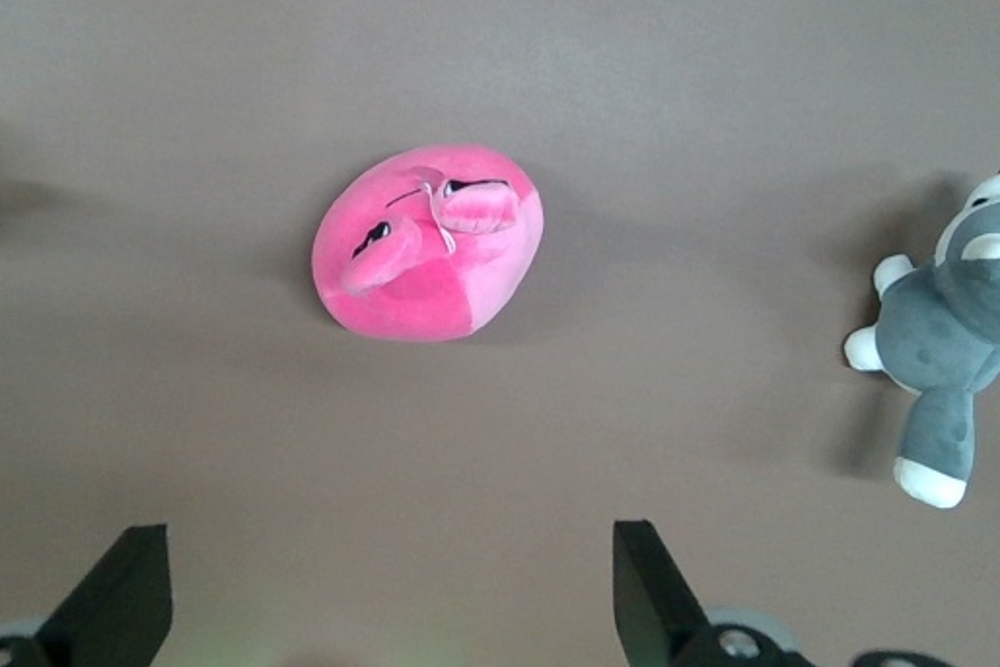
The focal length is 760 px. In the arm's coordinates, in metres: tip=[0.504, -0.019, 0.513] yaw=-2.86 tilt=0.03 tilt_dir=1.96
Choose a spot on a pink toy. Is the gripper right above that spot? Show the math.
Pink toy: at (427, 245)
Going straight down, the gripper lands at: (420, 269)
Offset right in the picture ≈ 0.005 m
Offset up in the picture ≈ 0.017 m
Picture right, in the arm's axes = (cos(yaw), sin(yaw)) = (cos(-2.86), sin(-2.86)) = (-0.961, -0.278)
Picture up, in the arm's axes = (-sin(yaw), cos(yaw)) = (0.278, -0.961)
Move = offset right × picture right + offset up × picture up = 0.005 × (-0.961, -0.278) + 0.017 × (0.278, -0.961) = (0.000, -0.018) m
New position = tip + move = (0.504, -0.019) + (0.000, -0.018) = (0.504, -0.037) m
Distance to move = √(0.000² + (-0.018)²) = 0.018 m
Lined up (within 0.02 m)? 0.018 < 0.02, so yes
